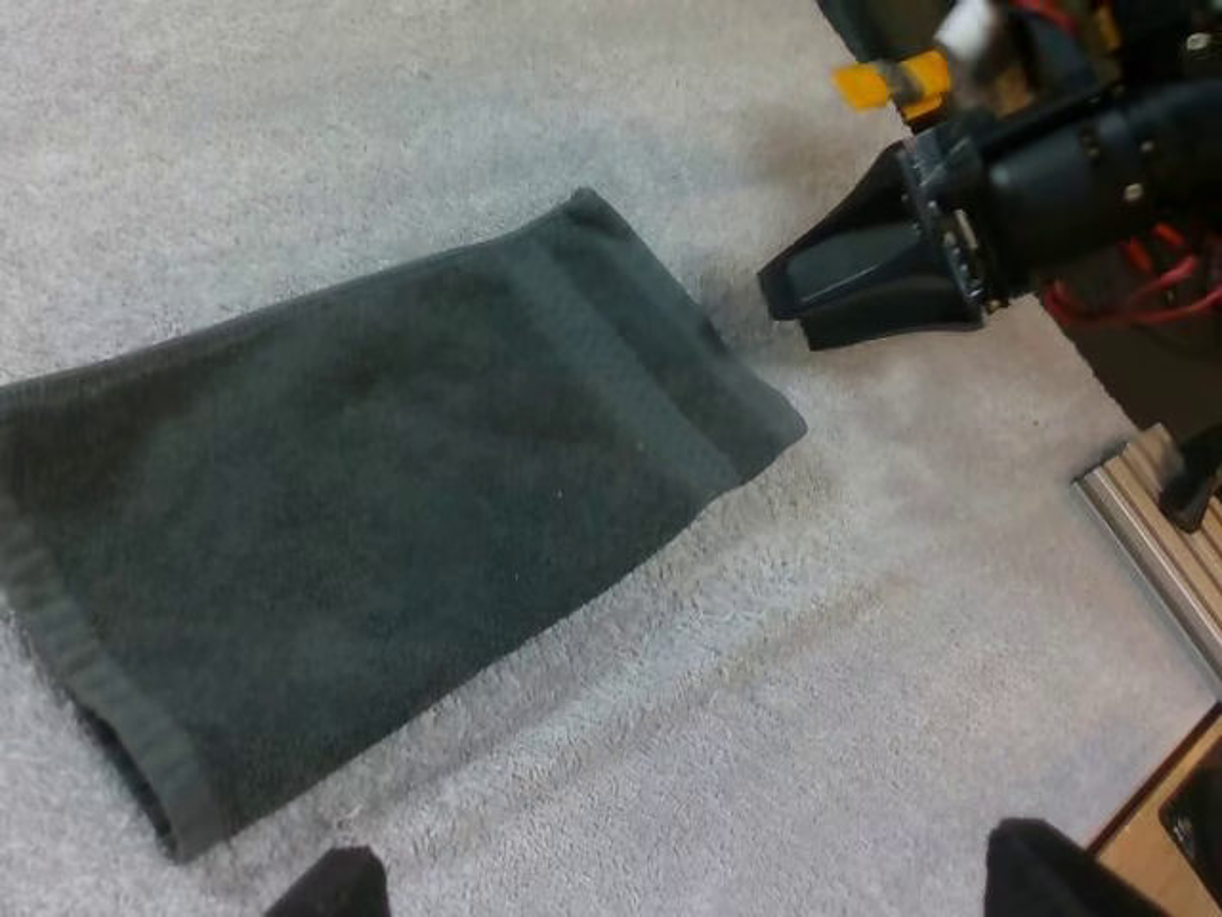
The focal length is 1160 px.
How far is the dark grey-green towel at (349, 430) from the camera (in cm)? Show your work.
True span ≈ 13.8 cm
Opposite edges: (269, 310), (498, 655)
Span in the image = √((498 - 269)² + (655 - 310)²) = 414 px
Distance = focal length · true span / span in the image = 1160 · 13.8 / 414 = 38.7 cm
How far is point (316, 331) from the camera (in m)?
0.40
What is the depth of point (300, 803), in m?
0.33
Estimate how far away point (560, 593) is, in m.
0.41
